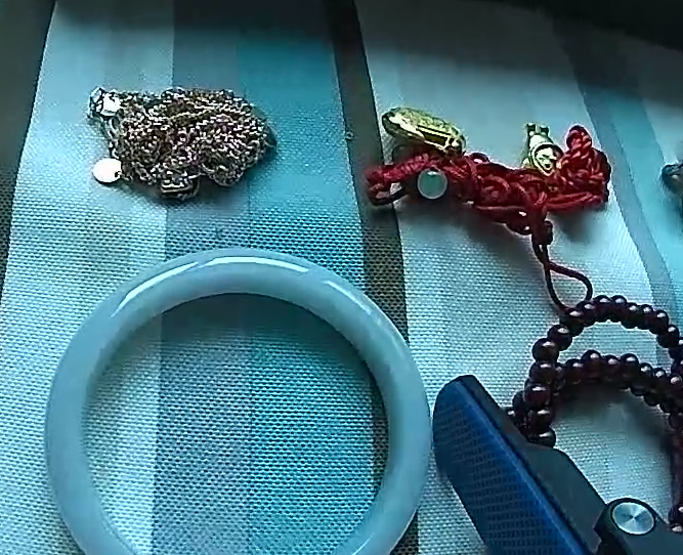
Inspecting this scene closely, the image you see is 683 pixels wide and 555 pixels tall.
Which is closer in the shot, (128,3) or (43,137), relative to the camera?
(43,137)

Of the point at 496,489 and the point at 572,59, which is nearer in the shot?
the point at 496,489

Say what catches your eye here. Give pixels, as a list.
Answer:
- jade bangle (237, 436)

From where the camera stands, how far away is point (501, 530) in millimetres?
96

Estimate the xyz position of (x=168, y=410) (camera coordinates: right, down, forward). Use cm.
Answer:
(-3.1, 2.5, 11.1)

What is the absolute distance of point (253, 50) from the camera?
0.485 feet

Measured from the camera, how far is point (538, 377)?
0.121 meters

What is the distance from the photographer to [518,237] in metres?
0.142

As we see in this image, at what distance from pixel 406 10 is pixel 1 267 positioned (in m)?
0.126

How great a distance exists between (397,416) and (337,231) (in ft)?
0.133

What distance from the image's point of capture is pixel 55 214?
0.119 metres

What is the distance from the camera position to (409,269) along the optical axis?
13.3 cm

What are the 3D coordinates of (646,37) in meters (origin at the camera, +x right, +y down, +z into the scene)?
(0.111, -0.077, 0.190)

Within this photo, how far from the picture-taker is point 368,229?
0.134 metres

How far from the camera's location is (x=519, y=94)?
0.163 m

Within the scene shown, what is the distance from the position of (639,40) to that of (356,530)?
17.9 centimetres

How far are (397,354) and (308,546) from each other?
39 mm
